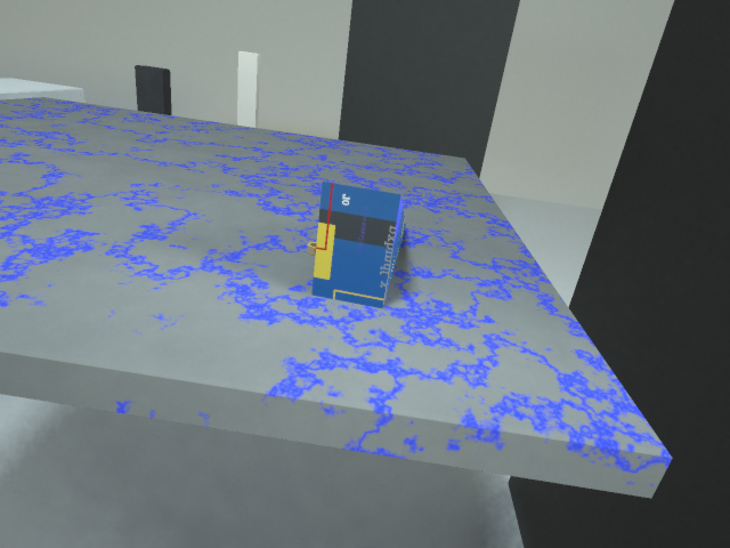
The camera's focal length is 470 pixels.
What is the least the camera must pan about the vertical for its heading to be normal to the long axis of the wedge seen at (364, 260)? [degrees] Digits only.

81

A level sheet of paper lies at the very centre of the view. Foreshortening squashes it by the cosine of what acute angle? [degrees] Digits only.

66

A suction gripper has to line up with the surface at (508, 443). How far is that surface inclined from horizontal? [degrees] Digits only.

90

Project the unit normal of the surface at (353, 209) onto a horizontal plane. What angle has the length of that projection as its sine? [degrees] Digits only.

90

